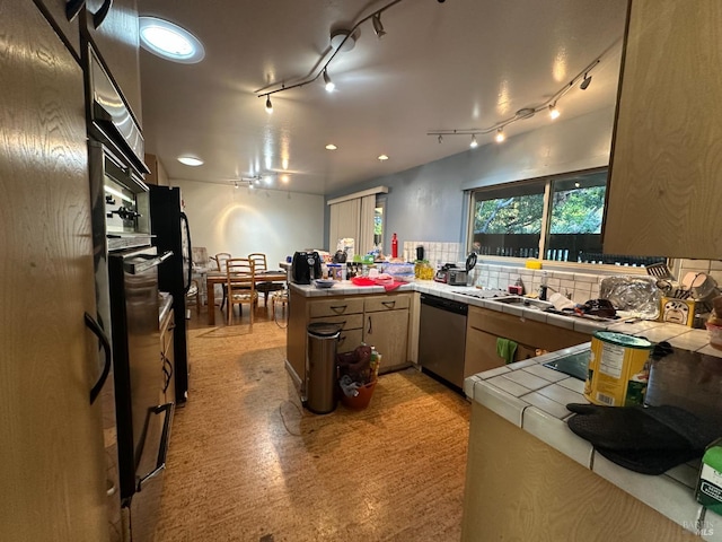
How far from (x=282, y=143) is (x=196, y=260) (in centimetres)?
323

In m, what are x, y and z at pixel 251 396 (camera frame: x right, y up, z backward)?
(-0.90, -1.03, -2.44)

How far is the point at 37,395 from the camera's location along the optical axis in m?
0.49

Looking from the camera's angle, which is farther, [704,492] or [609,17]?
[609,17]

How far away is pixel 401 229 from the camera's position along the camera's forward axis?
4246mm

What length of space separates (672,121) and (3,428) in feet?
3.92

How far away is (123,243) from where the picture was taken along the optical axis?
96cm

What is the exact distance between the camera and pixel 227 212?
6172 mm

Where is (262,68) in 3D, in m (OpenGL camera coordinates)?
(-0.60, 1.23, -1.81)

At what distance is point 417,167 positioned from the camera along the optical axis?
12.9 feet

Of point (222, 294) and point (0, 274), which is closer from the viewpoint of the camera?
point (0, 274)

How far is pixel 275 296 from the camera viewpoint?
5.18 meters

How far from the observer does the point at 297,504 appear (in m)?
1.47

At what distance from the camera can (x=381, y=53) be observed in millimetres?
1634

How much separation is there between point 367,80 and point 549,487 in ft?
7.08

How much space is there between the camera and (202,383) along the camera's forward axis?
2633 mm

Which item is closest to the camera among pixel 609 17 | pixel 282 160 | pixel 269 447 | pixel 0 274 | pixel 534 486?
pixel 0 274

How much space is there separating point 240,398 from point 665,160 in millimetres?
2721

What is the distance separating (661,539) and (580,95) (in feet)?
7.90

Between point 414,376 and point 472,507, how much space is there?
2031 millimetres

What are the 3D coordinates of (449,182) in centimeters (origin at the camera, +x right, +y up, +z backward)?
(103, 103, -347)

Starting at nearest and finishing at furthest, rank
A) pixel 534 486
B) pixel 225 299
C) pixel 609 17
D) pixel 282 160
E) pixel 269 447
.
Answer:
pixel 534 486 < pixel 609 17 < pixel 269 447 < pixel 282 160 < pixel 225 299

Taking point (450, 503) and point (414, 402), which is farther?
point (414, 402)
